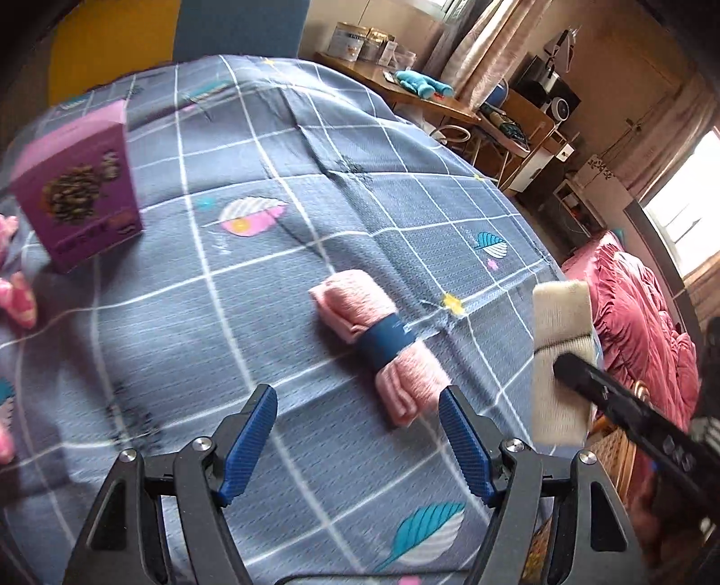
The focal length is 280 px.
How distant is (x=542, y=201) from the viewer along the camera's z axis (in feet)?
6.20

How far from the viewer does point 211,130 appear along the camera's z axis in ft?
0.94

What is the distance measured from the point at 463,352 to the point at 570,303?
117 millimetres

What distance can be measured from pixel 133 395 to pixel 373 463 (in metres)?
0.17

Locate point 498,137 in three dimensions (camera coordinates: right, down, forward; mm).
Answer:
(772, -961, 1139)

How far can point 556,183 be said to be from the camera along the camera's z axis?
1741 mm

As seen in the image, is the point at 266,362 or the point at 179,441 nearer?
the point at 179,441

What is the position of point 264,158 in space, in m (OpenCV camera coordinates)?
(-0.114, -0.190, 0.286)

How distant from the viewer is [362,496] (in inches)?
6.23

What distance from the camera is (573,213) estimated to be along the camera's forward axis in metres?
1.70

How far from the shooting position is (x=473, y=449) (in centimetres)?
7.6

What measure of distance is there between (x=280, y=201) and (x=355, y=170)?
0.13 m

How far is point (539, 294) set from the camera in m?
0.15

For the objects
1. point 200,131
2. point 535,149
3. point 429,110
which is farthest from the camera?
point 535,149

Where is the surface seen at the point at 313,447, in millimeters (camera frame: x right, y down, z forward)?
(-29, 89, 167)

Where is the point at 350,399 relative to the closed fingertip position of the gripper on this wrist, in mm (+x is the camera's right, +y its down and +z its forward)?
(-5, 27, 60)

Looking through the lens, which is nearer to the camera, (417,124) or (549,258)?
(549,258)

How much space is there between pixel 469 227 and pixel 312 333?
0.29 m

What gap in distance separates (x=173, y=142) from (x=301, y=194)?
223 mm

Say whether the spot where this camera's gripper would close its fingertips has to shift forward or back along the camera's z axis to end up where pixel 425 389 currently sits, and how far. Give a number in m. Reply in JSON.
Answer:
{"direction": "forward", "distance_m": 0.043}

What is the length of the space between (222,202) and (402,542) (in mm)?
333

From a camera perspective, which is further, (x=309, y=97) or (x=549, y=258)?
(x=549, y=258)

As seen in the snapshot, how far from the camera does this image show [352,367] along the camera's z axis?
0.672ft

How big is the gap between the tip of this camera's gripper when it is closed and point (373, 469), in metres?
0.09

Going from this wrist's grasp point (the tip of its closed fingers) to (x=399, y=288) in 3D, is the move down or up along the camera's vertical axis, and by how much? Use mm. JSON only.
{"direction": "up", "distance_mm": 58}

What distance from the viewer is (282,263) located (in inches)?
9.04

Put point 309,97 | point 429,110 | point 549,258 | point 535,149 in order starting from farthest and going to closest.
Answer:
point 535,149 → point 429,110 → point 549,258 → point 309,97
